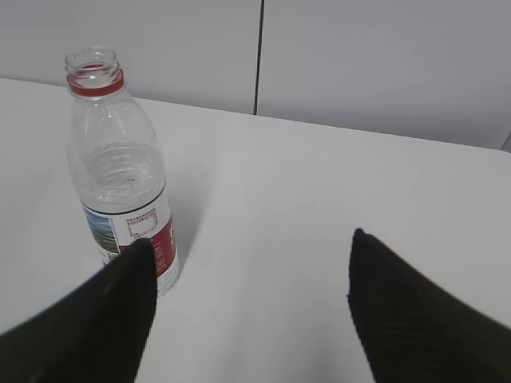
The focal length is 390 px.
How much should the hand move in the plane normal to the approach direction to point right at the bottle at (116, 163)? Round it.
In the gripper frame, pointing the fingers straight at the bottle at (116, 163) calls for a shift of 9 cm to the left and 3 cm down.
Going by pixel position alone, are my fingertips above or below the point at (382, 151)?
The fingertips appear below the point at (382, 151) in the 2D image.
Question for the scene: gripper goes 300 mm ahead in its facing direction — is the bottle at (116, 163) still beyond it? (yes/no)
No
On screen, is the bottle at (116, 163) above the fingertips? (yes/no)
Yes.
